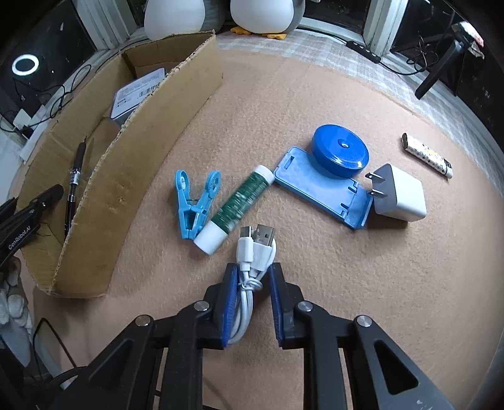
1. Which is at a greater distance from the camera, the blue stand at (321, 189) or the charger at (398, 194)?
The blue stand
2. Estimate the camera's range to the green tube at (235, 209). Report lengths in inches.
Approximately 5.0 inches
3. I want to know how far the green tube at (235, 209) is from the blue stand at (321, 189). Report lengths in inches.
Approximately 2.5 inches
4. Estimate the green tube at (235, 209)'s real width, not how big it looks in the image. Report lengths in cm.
Approximately 1.5 centimeters
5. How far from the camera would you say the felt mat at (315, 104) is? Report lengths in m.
Approximately 0.166 meters
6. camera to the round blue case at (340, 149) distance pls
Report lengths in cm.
Approximately 13.0 centimeters
